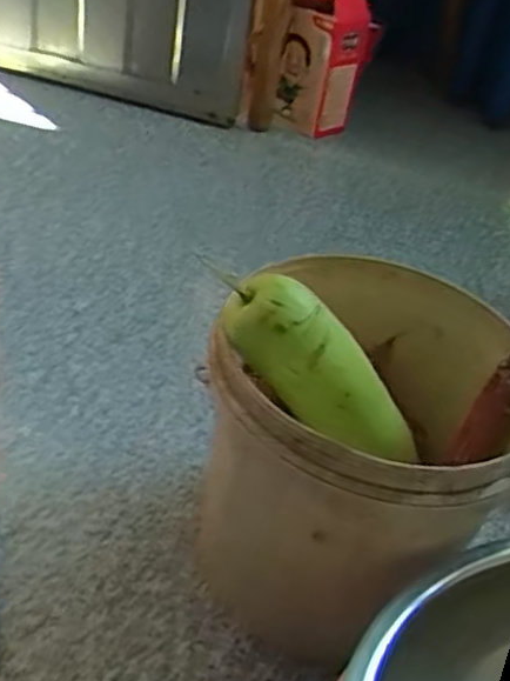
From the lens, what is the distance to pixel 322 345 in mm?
562

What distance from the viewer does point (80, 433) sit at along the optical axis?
0.83 m

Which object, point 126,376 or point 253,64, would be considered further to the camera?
point 253,64

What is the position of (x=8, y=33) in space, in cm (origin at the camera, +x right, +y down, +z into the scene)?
(-52.6, -65.5, 156.2)

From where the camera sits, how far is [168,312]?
1.03 metres

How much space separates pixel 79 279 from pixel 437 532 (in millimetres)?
678

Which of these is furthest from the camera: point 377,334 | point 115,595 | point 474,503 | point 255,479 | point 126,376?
point 126,376

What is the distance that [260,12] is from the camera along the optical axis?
1544 mm

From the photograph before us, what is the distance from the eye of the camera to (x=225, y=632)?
26.44 inches

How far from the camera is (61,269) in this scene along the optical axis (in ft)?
3.51

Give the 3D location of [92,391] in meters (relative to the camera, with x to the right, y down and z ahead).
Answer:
(-0.190, 0.059, 0.882)

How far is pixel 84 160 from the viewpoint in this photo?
1381mm

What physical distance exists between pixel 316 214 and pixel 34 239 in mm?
508

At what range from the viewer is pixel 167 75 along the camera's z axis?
1513mm

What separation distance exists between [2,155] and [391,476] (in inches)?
41.70

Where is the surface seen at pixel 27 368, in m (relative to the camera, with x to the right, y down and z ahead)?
(-0.271, 0.033, 0.895)

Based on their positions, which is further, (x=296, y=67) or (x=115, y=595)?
(x=296, y=67)

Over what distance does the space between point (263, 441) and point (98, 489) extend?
1.003 feet

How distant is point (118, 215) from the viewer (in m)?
1.23

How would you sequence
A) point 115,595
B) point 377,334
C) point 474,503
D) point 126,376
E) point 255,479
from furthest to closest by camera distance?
point 126,376
point 377,334
point 115,595
point 255,479
point 474,503

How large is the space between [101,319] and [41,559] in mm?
372

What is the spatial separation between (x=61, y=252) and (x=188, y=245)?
0.675 ft
